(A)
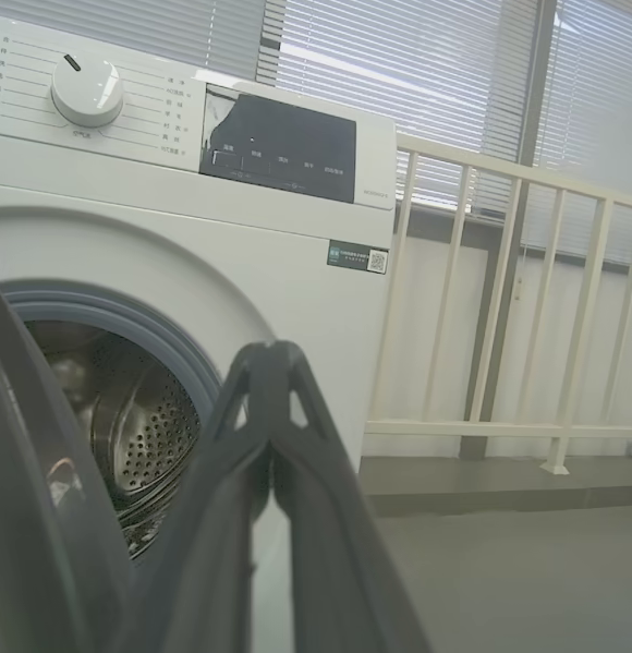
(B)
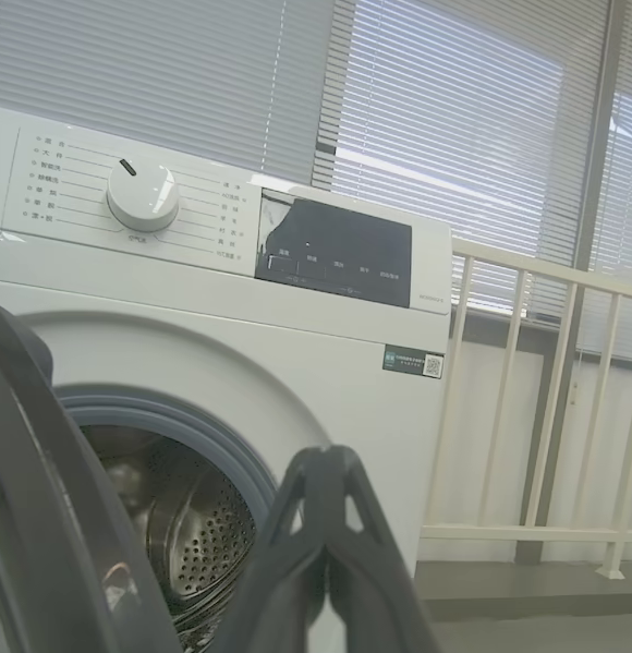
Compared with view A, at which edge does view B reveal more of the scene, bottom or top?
top
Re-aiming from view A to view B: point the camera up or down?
up
